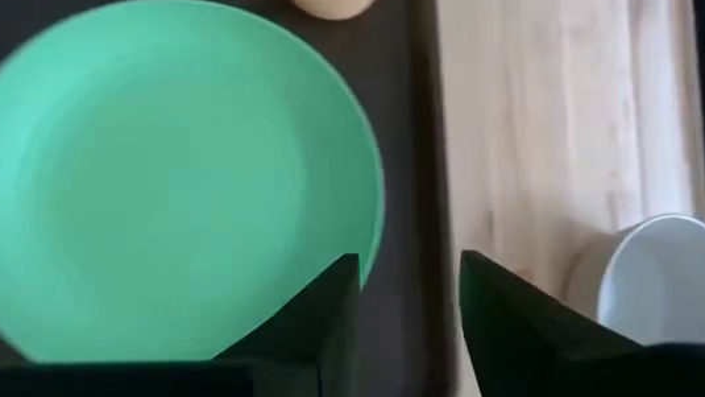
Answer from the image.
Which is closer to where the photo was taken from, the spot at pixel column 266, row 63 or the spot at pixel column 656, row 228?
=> The spot at pixel column 266, row 63
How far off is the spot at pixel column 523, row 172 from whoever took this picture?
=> 38.2 cm
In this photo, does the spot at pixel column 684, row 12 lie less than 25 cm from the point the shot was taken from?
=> No
